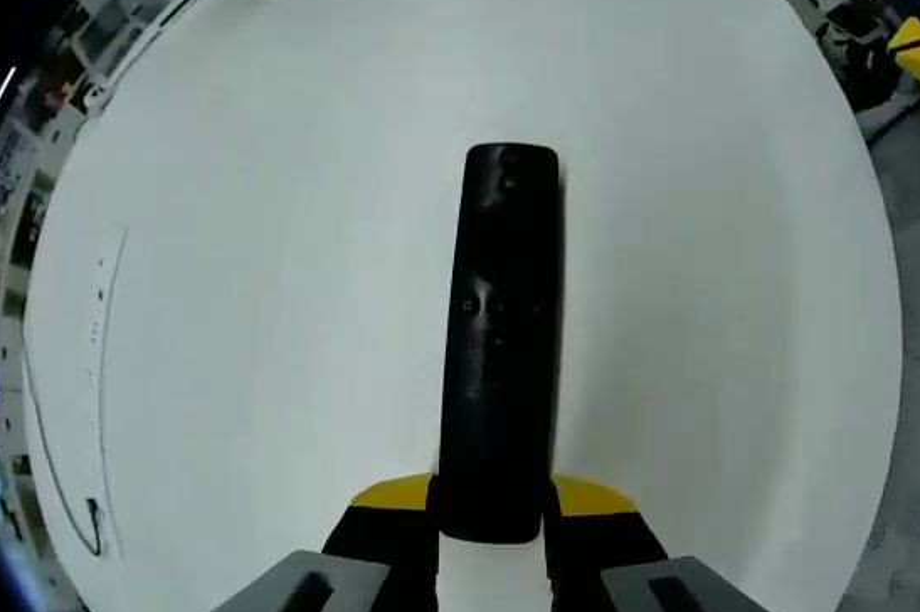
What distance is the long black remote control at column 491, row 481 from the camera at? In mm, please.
113

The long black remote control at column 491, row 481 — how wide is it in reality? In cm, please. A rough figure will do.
4

